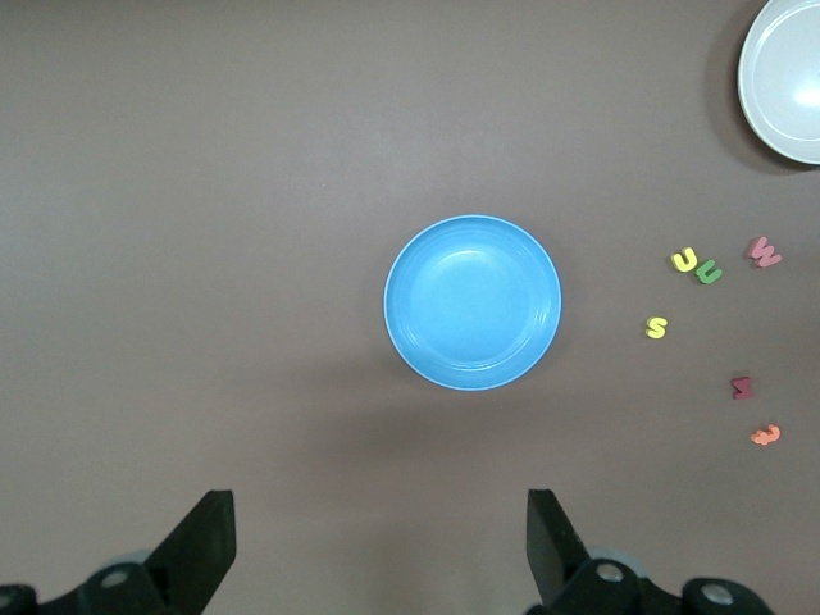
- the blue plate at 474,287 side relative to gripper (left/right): Right.
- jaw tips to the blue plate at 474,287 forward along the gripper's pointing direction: 16 inches.
